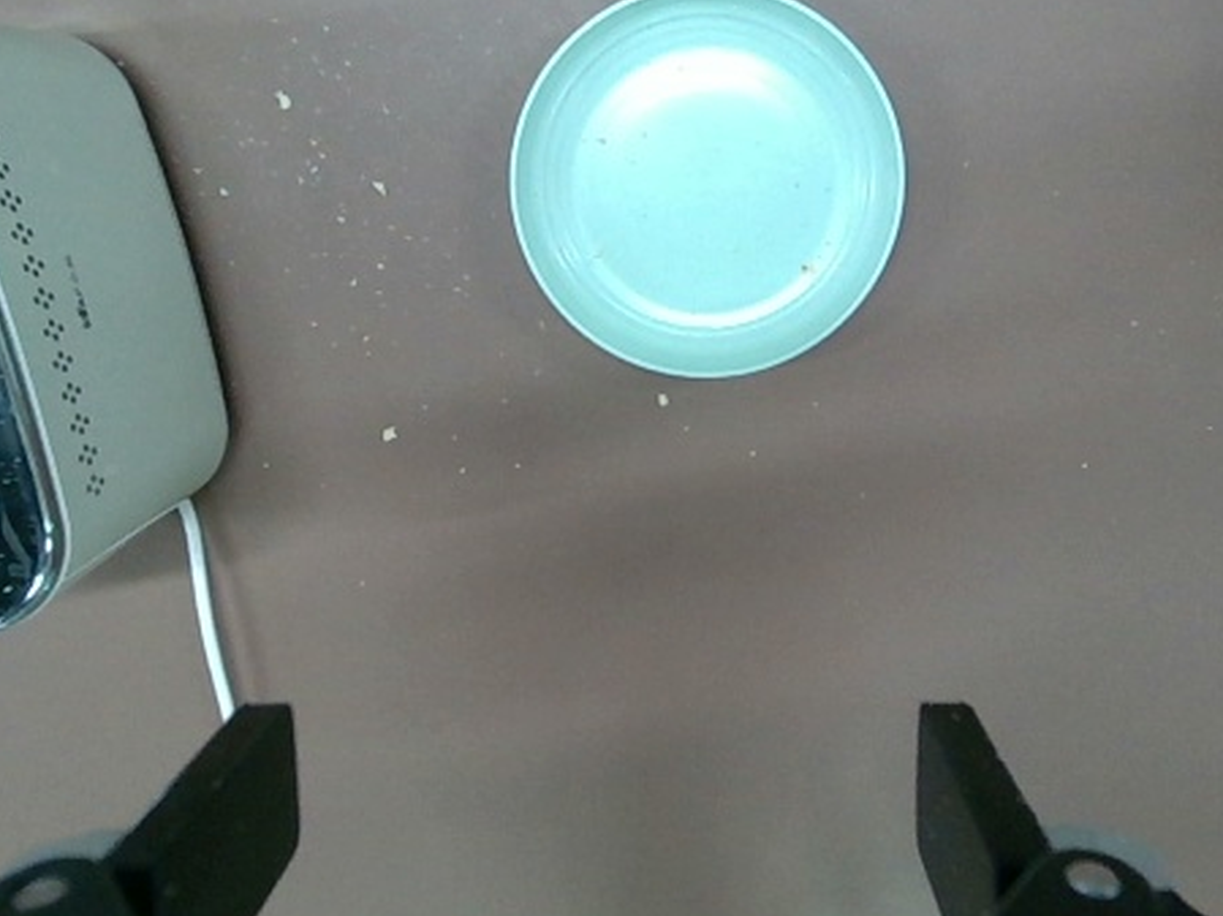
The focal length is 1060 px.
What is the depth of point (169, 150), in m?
0.55
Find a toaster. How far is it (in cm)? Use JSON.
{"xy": [12, 390], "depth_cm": 39.3}
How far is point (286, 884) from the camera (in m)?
0.64
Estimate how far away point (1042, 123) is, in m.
0.55
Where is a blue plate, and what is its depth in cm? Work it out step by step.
Pixel: (707, 153)
Edges: (512, 179), (903, 179)
Size in pixels = 903 − 512 = 391 px
True size ≈ 19.9 cm
Distance from the camera = focal length × true size / size in pixels = 1060 × 19.9 / 391 = 53.9 cm
